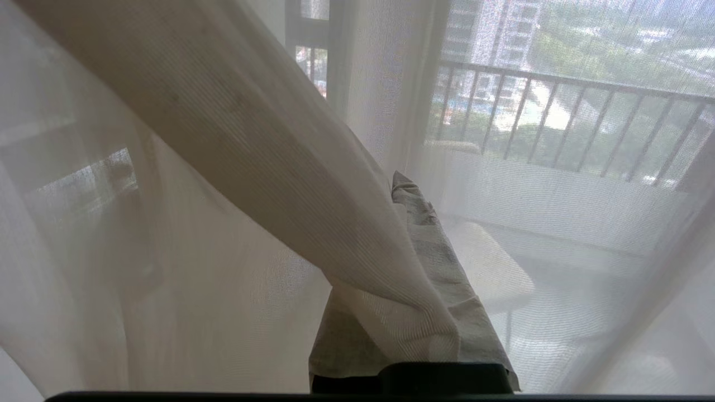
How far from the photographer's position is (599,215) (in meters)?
0.409

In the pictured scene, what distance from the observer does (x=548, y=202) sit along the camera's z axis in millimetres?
410

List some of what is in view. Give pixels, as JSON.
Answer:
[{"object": "barred railing", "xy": [559, 105]}, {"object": "sheer curtain", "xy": [268, 146]}]
